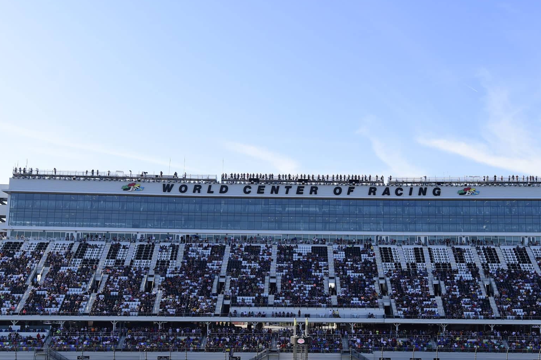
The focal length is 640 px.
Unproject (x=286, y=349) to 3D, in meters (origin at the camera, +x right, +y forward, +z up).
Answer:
(1.95, 76.44, -20.78)

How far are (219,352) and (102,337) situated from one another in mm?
15194

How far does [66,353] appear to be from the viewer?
75832mm

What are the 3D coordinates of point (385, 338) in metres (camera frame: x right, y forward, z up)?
(14.22, 77.30, -19.76)

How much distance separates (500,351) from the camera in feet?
242

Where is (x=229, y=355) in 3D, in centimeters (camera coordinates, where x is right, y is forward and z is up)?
(-492, 7533, -2113)

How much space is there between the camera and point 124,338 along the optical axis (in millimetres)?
78950

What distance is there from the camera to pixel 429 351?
244 ft

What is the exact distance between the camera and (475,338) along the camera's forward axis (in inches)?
3047

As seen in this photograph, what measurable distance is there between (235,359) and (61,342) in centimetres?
2161

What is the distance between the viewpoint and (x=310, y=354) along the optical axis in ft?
246

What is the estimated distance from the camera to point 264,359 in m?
75.3

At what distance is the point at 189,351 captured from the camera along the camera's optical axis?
2965 inches

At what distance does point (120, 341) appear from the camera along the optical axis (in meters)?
78.3
